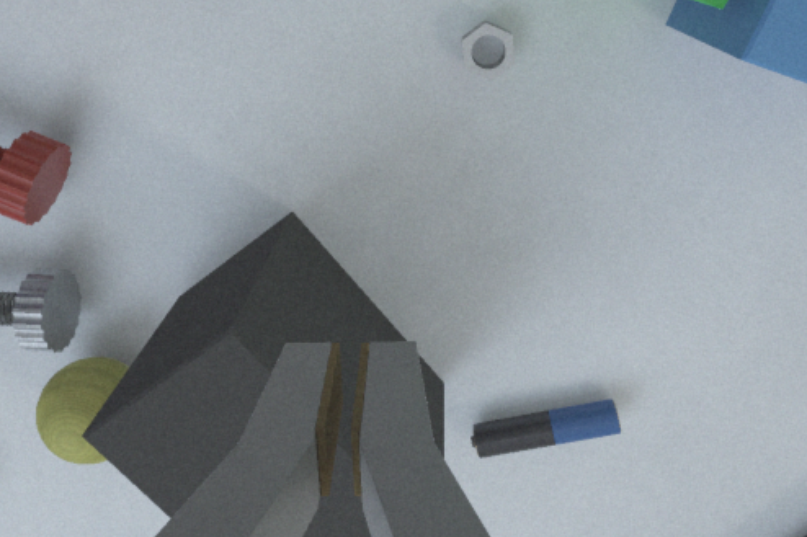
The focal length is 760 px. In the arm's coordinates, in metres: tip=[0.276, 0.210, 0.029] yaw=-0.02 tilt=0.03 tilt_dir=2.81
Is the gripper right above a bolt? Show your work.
Bolt: at (12, 172)
Going straight down, the gripper lands at: (395, 154)
Gap right in the picture ≈ -0.096 m
Gap up in the picture ≈ 0.002 m
Picture right, in the arm's axes = (cos(yaw), sin(yaw)) = (cos(-0.02), sin(-0.02)) = (1.000, -0.020)
Picture up, in the arm's axes = (-sin(yaw), cos(yaw)) = (0.020, 1.000)
Move = gap right · picture right + gap up · picture up = -0.096 · (1.000, -0.020) + 0.002 · (0.020, 1.000) = (-0.096, 0.004) m
Goal = tip + move = (0.276, 0.210) + (-0.096, 0.004) = (0.180, 0.214) m
Distance to move = √((-0.096)² + 0.004²) = 0.096 m
Lined up (within 0.02 m)? 0.096 ≥ 0.02, so no
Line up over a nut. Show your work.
Nut: at (492, 67)
Going straight down, the gripper lands at: (395, 154)
Gap right in the picture ≈ 0.027 m
Gap up in the picture ≈ 0.025 m
Picture right, in the arm's axes = (cos(yaw), sin(yaw)) = (cos(-0.02), sin(-0.02)) = (1.000, -0.020)
Picture up, in the arm's axes = (-sin(yaw), cos(yaw)) = (0.020, 1.000)
Move = gap right · picture right + gap up · picture up = 0.027 · (1.000, -0.020) + 0.025 · (0.020, 1.000) = (0.028, 0.024) m
Goal = tip + move = (0.276, 0.210) + (0.028, 0.024) = (0.304, 0.234) m
Distance to move = √(0.028² + 0.024²) = 0.037 m
Already lined up (within 0.02 m)? 0.037 ≥ 0.02, so no
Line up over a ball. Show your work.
Ball: at (75, 407)
Going straight down, the gripper lands at: (395, 154)
Gap right in the picture ≈ -0.089 m
Gap up in the picture ≈ -0.065 m
Picture right, in the arm's axes = (cos(yaw), sin(yaw)) = (cos(-0.02), sin(-0.02)) = (1.000, -0.020)
Picture up, in the arm's axes = (-sin(yaw), cos(yaw)) = (0.020, 1.000)
Move = gap right · picture right + gap up · picture up = -0.089 · (1.000, -0.020) + (-0.065) · (0.020, 1.000) = (-0.090, -0.063) m
Goal = tip + move = (0.276, 0.210) + (-0.090, -0.063) = (0.186, 0.147) m
Distance to move = √((-0.090)² + (-0.063)²) = 0.110 m
Already lined up (within 0.02 m)? 0.110 ≥ 0.02, so no
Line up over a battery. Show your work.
Battery: at (546, 428)
Going straight down, the gripper lands at: (395, 154)
Gap right in the picture ≈ 0.045 m
Gap up in the picture ≈ -0.084 m
Picture right, in the arm's axes = (cos(yaw), sin(yaw)) = (cos(-0.02), sin(-0.02)) = (1.000, -0.020)
Picture up, in the arm's axes = (-sin(yaw), cos(yaw)) = (0.020, 1.000)
Move = gap right · picture right + gap up · picture up = 0.045 · (1.000, -0.020) + (-0.084) · (0.020, 1.000) = (0.043, -0.085) m
Goal = tip + move = (0.276, 0.210) + (0.043, -0.085) = (0.319, 0.125) m
Distance to move = √(0.043² + (-0.085)²) = 0.095 m
Already lined up (within 0.02 m)? 0.095 ≥ 0.02, so no
